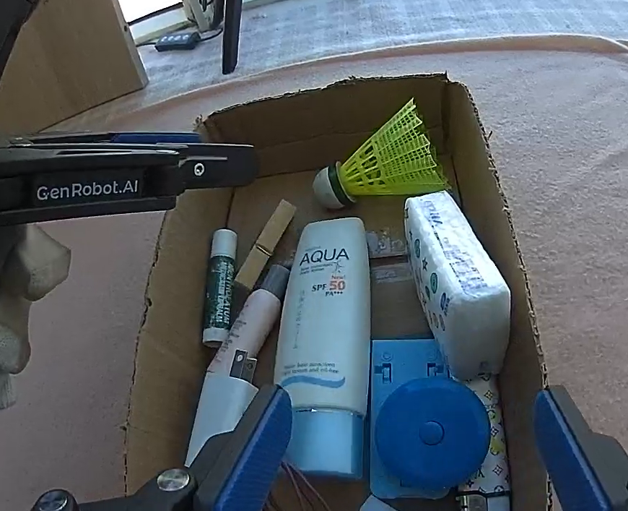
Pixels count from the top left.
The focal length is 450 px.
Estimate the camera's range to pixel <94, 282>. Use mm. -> 318 mm.
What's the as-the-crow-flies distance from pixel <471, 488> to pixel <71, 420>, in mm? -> 256 mm.
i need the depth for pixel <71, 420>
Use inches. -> 10.3 in.
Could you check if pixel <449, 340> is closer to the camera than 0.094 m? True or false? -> False.
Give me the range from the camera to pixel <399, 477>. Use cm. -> 17.3 cm.
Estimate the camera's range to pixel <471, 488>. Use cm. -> 16.5 cm.
